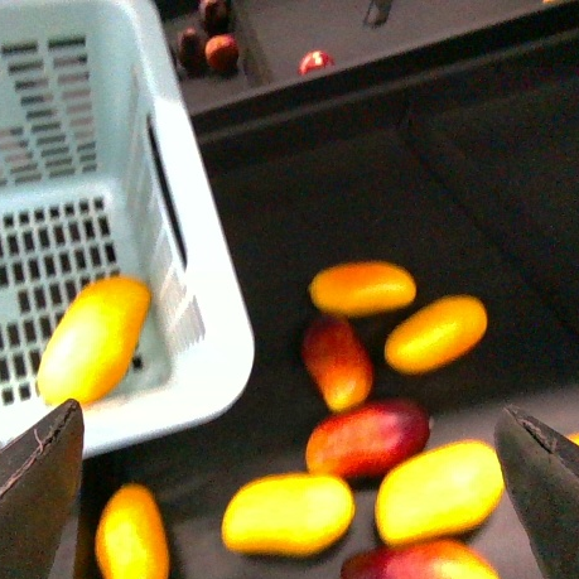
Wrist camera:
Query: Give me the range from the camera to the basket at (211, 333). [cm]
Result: From the viewpoint of this photo, the basket at (211, 333) is 26.1 centimeters away.
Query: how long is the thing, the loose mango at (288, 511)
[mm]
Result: Based on the photo, the length of the loose mango at (288, 511) is estimated at 107 millimeters.
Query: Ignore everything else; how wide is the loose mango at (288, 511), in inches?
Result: The true width of the loose mango at (288, 511) is 2.5 inches.
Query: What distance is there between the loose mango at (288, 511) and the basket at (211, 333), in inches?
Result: The loose mango at (288, 511) and the basket at (211, 333) are 8.3 inches apart.
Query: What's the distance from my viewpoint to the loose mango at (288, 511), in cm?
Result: The depth of the loose mango at (288, 511) is 40.1 centimeters.
